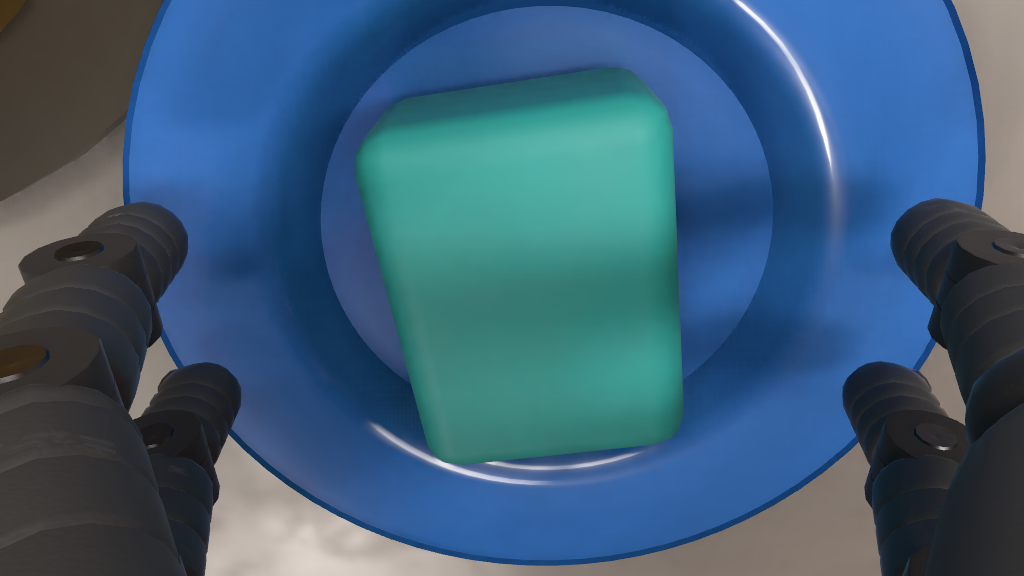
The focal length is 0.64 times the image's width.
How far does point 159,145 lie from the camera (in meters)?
0.141

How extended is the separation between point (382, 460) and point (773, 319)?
0.111 m

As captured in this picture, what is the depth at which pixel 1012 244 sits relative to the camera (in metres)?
0.100

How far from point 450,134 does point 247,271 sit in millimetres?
69

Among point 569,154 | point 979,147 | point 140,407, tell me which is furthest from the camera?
point 140,407

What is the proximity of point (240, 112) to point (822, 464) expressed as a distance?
168mm

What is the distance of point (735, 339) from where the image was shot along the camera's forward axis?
179mm

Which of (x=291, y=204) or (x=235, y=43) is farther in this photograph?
(x=291, y=204)

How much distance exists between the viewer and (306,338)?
171 mm

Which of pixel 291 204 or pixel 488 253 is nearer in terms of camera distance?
pixel 488 253

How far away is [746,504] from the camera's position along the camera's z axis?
18.6 cm

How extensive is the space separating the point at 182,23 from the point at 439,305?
0.074 meters

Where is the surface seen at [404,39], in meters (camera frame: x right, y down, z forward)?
(-0.023, -0.053, 0.143)

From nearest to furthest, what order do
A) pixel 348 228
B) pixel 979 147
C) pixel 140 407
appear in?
pixel 979 147, pixel 348 228, pixel 140 407

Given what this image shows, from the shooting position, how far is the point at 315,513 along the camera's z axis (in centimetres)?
22.0

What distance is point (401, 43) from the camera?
0.471ft

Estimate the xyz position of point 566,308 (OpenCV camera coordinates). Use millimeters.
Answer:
(11, 4, 131)

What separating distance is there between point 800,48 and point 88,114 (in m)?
0.155

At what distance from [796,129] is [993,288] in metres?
0.065

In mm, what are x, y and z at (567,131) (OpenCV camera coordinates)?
(10, -27, 116)

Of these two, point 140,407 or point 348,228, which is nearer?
point 348,228

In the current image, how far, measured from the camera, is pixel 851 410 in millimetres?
137

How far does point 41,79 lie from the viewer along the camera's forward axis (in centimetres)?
14.7
